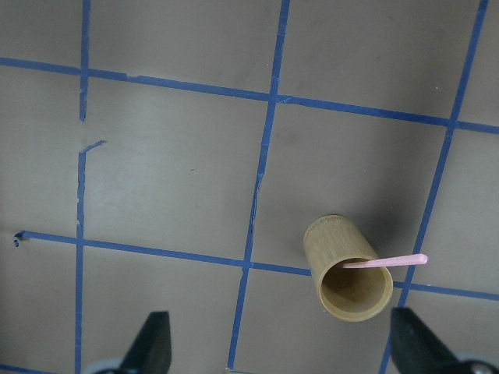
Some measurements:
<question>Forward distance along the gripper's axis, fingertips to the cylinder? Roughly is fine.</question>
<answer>Approximately 28cm</answer>
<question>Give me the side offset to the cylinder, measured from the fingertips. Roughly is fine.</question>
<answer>Right by 11cm</answer>
